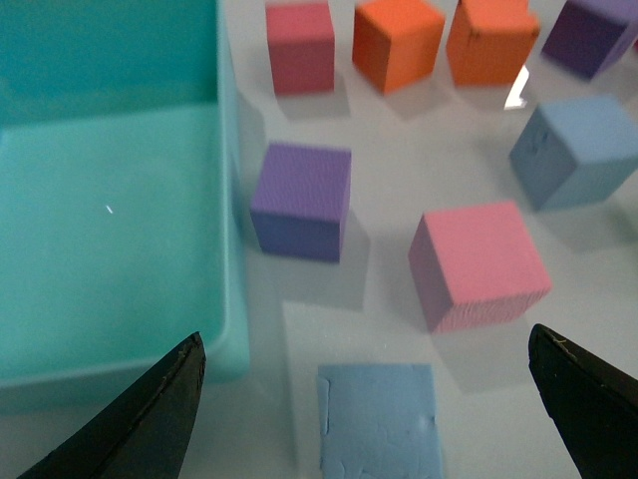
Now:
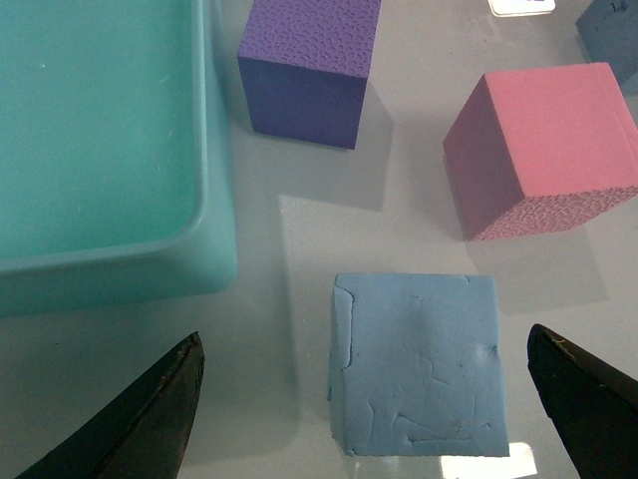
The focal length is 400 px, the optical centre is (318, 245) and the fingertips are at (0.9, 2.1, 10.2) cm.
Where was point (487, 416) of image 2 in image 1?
[428, 471]
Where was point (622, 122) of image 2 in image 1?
[525, 244]
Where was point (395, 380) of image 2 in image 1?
[360, 444]
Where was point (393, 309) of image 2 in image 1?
[358, 391]
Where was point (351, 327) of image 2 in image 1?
[328, 405]
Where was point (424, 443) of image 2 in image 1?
out of view
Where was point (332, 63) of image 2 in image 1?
[315, 210]
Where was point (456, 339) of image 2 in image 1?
[404, 412]
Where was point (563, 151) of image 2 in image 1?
[482, 268]
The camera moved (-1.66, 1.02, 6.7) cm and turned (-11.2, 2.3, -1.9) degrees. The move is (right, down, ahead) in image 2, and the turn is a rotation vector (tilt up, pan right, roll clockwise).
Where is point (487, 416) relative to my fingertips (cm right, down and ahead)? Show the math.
Same point in image 1: (428, 471)
Lens distortion: small
With the camera's turn undone = (428, 471) rotated by (11.2, -2.3, 1.9) degrees = (397, 378)
Shift in x = 397 - 487 = -90 px
Pixels from centre = 397 - 318 = 79 px
Depth = (focal length · move right - pixels from centre · move ahead) / shift = (400 · (-1.66) - 79 · 6.7) / (-90) = (-664 - 529.3) / (-90) = -1193.3 / (-90) = 13.3 cm
Right of the camera = (x - centre x) · depth / focal length = (487 - 318) · 13.3 / 400 = 5.6 cm
Down from the camera = (y - centre y) · depth / focal length = (416 - 245) · 13.3 / 400 = 5.7 cm
Offset = (right, down, depth) - fingertips = (5.6, 5.7, 13.3) - (0.9, 2.1, 10.2) = (4.7, 3.6, 3.1) cm
Between the fingers? no
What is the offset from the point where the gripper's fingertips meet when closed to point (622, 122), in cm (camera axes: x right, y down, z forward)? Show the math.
Same point in image 1: (525, 244)
Lens distortion: small
With the camera's turn undone = (525, 244) rotated by (11.2, -2.3, 1.9) degrees = (510, 172)
Shift in x = 510 - 622 = -112 px
Pixels from centre = 510 - 318 = 192 px
Depth = (focal length · move right - pixels from centre · move ahead) / shift = (400 · (-1.66) - 192 · 6.7) / (-112) = (-664 - 1286.4) / (-112) = -1950.4 / (-112) = 17.4 cm
Right of the camera ≈ 13.4 cm
Down from the camera ≈ -5.4 cm
Offset = (right, down, depth) - fingertips = (13.4, -5.4, 17.4) - (0.9, 2.1, 10.2) = (12.5, -7.5, 7.2) cm
Between the fingers? no
